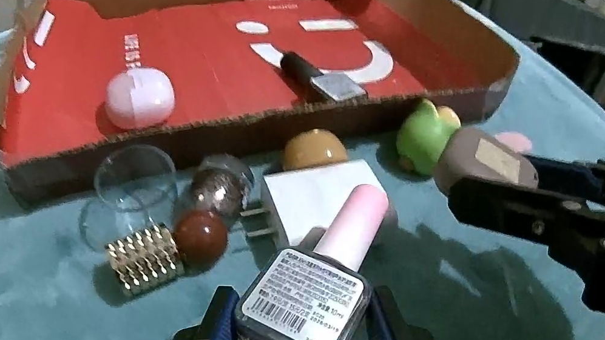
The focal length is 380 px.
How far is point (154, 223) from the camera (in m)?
0.18
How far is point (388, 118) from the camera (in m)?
0.24
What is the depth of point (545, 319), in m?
0.17
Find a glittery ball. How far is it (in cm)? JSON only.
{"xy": [216, 190], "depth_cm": 17.5}
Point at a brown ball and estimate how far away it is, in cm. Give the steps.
Pixel: (201, 239)
Edge pixels: (180, 255), (223, 220)
Span in pixels = √((223 − 180)² + (255 − 220)²) = 55 px
Real span ≈ 2.5 cm
Distance from the camera = focal length × real span / span in pixels = 380 × 2.5 / 55 = 17.3 cm
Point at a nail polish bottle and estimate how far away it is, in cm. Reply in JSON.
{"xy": [310, 294], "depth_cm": 10.8}
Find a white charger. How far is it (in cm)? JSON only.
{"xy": [304, 193], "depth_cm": 18.0}
